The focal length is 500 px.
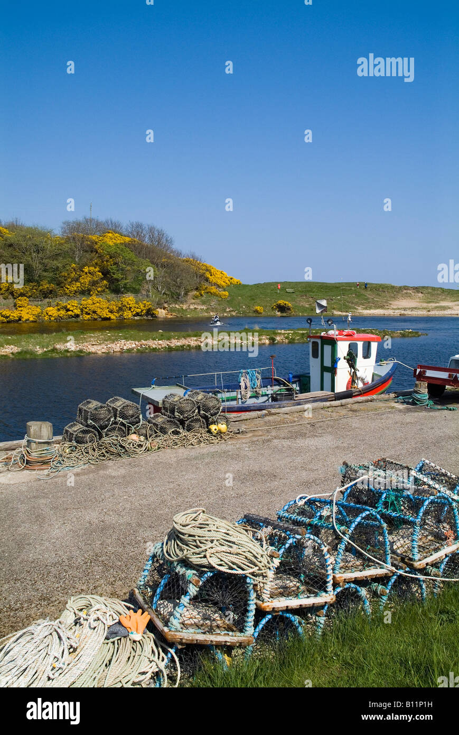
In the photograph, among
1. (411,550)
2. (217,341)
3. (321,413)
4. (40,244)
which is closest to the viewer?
(411,550)

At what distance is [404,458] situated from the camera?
10.9 meters

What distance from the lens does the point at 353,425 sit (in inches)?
551

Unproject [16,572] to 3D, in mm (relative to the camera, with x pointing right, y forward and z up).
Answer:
(-2766, 6445, -2653)

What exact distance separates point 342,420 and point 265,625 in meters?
10.3

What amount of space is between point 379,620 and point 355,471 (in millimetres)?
1921

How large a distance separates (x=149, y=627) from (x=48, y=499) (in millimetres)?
4515

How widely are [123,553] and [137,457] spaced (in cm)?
437

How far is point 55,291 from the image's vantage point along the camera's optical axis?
206 feet

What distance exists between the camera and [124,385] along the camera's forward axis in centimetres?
2716

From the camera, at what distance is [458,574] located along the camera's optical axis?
590cm

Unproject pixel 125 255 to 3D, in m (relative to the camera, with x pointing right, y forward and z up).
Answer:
(-14.30, 68.31, 15.35)

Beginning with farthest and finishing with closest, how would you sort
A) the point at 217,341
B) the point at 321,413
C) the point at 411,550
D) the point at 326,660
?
the point at 217,341 > the point at 321,413 > the point at 411,550 > the point at 326,660

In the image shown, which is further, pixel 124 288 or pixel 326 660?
pixel 124 288

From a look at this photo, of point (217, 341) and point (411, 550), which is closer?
point (411, 550)

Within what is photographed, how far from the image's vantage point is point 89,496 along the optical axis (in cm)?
891

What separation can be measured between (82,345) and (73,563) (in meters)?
34.9

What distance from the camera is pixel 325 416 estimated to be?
15133mm

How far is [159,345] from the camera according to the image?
142ft

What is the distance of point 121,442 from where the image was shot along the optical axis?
1122 cm

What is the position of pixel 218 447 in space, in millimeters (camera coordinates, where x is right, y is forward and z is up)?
(-257, 12086, -1932)

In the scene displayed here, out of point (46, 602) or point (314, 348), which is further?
point (314, 348)
